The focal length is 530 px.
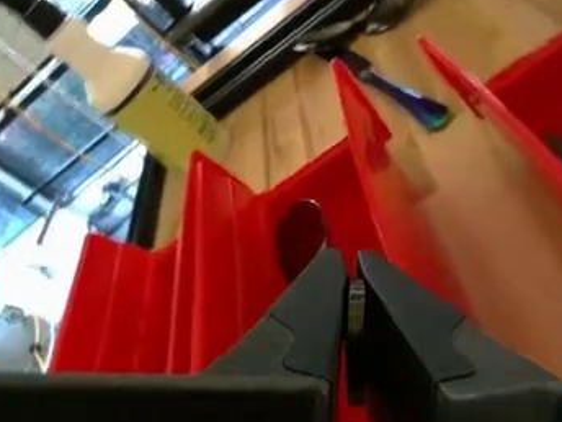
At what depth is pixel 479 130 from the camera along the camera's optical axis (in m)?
0.325

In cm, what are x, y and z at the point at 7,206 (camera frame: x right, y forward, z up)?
(-189.2, 372.0, 3.2)

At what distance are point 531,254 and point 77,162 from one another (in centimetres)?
370.2

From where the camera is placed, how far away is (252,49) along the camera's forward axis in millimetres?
607

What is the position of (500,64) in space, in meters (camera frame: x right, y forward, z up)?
(0.148, 0.346, 0.099)

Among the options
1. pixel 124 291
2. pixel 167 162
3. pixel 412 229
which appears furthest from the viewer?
pixel 167 162

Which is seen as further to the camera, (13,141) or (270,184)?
(13,141)

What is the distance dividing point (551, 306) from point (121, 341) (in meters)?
0.241

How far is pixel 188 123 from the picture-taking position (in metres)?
0.507

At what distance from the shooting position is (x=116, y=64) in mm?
470

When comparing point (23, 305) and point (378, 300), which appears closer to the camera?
point (378, 300)

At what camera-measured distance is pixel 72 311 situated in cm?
31.7

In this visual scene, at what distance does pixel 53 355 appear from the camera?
293mm

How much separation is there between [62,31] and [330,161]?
27.7 cm

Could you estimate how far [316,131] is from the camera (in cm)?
45.1

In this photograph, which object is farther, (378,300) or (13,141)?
(13,141)

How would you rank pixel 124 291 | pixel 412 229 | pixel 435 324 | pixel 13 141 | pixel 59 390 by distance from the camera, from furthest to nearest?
pixel 13 141 → pixel 124 291 → pixel 412 229 → pixel 435 324 → pixel 59 390

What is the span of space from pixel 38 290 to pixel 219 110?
3.366 metres

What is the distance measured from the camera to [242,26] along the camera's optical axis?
1.040m

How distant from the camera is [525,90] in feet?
0.862

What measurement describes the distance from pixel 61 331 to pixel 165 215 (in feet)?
0.821

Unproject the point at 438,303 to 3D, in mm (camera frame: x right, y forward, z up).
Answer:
(23, 78, -14)

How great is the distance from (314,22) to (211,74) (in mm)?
187
